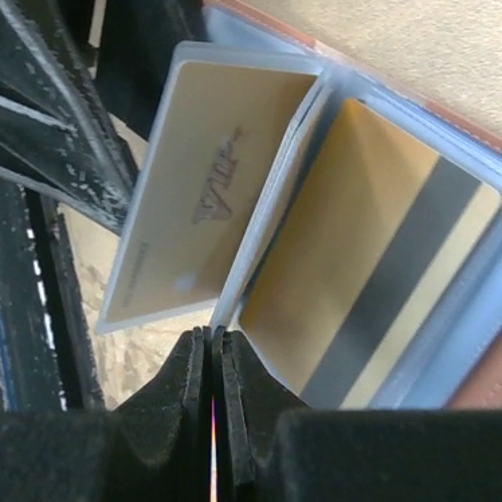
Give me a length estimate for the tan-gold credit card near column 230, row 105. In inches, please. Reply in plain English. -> 3.0 in or so.
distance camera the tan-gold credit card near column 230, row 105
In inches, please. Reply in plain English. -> About 5.6 in.
